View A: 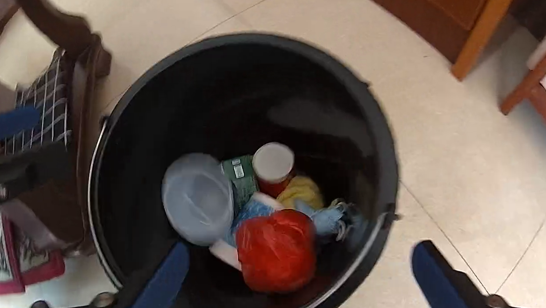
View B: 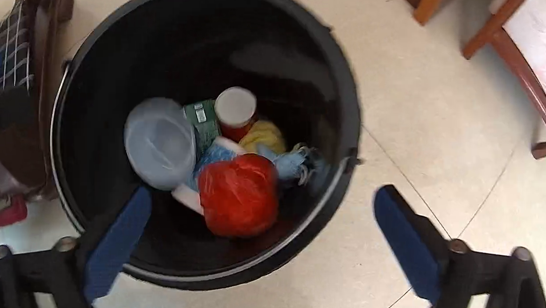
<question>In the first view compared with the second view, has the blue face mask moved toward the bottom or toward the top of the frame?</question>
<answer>toward the bottom</answer>
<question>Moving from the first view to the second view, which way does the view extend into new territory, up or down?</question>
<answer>down</answer>
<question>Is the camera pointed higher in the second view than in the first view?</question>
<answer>no</answer>
